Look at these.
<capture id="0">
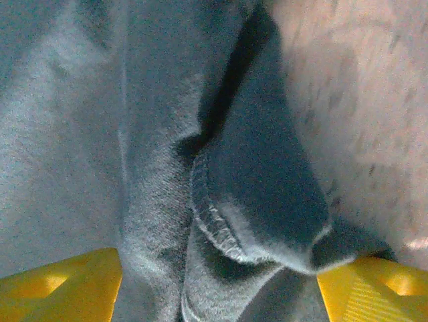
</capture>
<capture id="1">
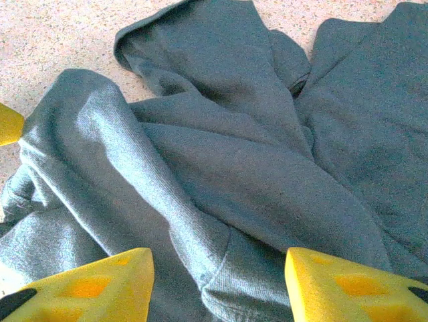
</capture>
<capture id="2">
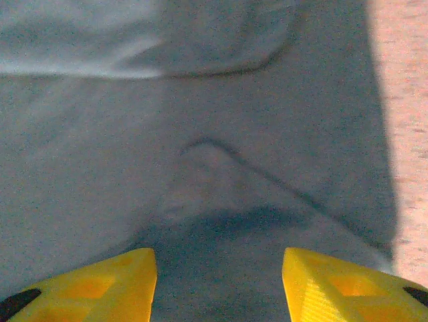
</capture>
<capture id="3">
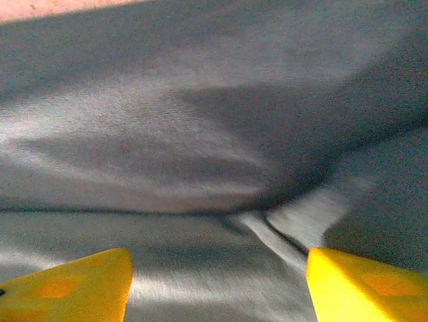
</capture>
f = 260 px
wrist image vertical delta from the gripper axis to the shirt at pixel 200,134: 3cm up
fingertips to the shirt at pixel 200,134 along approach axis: 5cm
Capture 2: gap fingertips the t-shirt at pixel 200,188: 8cm
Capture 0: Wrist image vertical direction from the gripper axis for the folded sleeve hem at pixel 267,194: up
